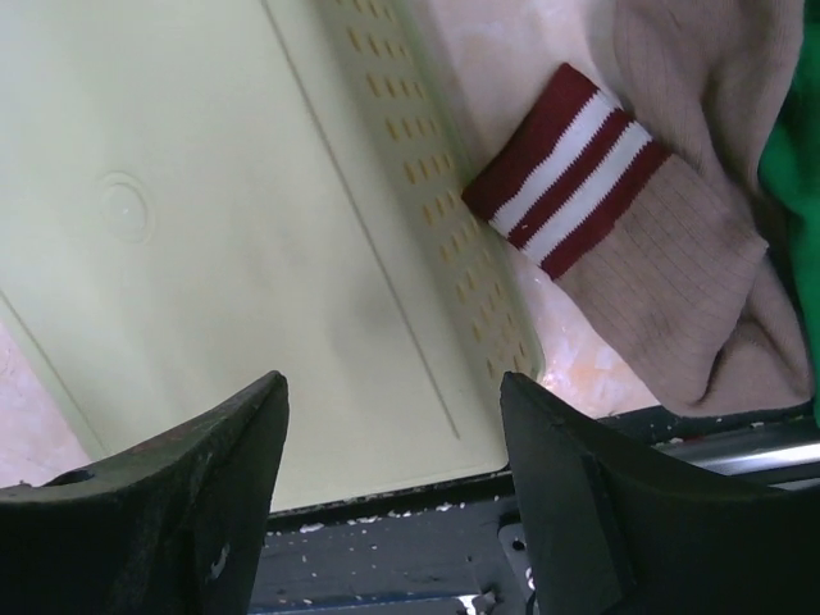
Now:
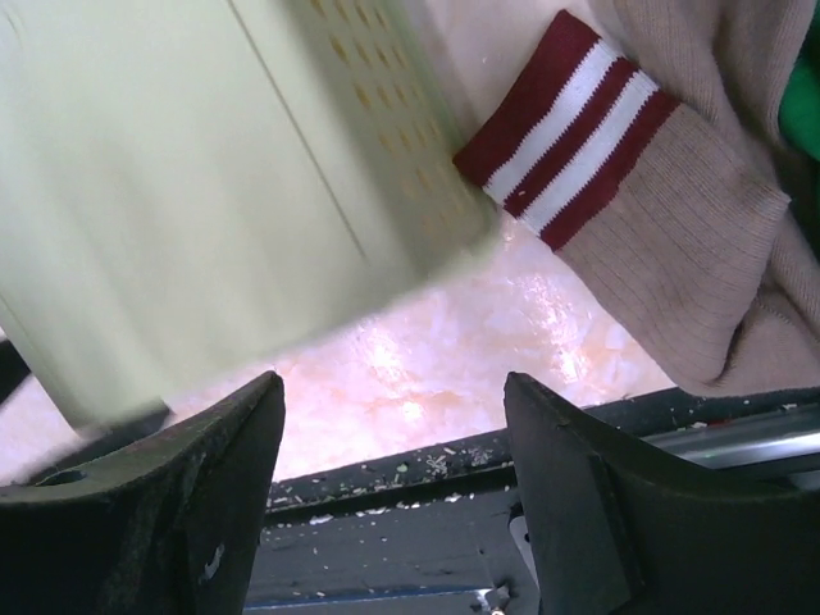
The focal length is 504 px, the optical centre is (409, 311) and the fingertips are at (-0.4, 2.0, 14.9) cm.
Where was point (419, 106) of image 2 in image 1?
[436, 138]
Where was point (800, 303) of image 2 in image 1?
[772, 333]
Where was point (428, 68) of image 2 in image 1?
[442, 103]
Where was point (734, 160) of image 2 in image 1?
[720, 208]
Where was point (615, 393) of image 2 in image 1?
[602, 410]
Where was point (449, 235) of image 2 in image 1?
[459, 260]
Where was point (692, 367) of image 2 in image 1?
[678, 389]
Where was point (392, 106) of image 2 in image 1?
[414, 138]
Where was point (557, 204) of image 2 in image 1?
[557, 237]
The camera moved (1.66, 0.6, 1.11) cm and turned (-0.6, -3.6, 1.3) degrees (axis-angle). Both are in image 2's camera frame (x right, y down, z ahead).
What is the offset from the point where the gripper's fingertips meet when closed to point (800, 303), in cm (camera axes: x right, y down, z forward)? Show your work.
Same point in image 1: (772, 333)
Lens distortion: small
Without the rotation = (772, 333) rotated by (0.6, 3.6, -1.3) degrees = (823, 320)
Shift in x = 823 − 800 = 23 px
Pixels from centre = 823 − 409 = 414 px
Depth = (focal length × move right − pixels from centre × move ahead) / shift = (504 × 1.66 − 414 × 1.11) / 23 = (836.64 − 459.54) / 23 = 377.1 / 23 = 16.4 cm
Right of the camera ≈ 12.9 cm
Down from the camera ≈ -0.3 cm
Offset = (right, down, depth) − fingertips = (12.9, -0.3, 16.4) − (-0.4, 2.0, 14.9) = (13.3, -2.3, 1.5) cm
If I closed now, would that point be between the fingertips? no
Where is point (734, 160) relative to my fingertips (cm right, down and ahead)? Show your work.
Same point in image 1: (720, 208)
Lens distortion: small
Without the rotation = (720, 208) rotated by (0.6, 3.6, -1.3) degrees = (764, 190)
Shift in x = 764 − 734 = 30 px
Pixels from centre = 764 − 409 = 355 px
Depth = (focal length × move right − pixels from centre × move ahead) / shift = (504 × 1.66 − 355 × 1.11) / 30 = (836.64 − 394.05) / 30 = 442.59 / 30 = 14.8 cm
Right of the camera ≈ 9.7 cm
Down from the camera ≈ -4.5 cm
Offset = (right, down, depth) − fingertips = (9.7, -4.5, 14.8) − (-0.4, 2.0, 14.9) = (10.1, -6.5, -0.1) cm
If I closed now, would that point be between the fingertips? no
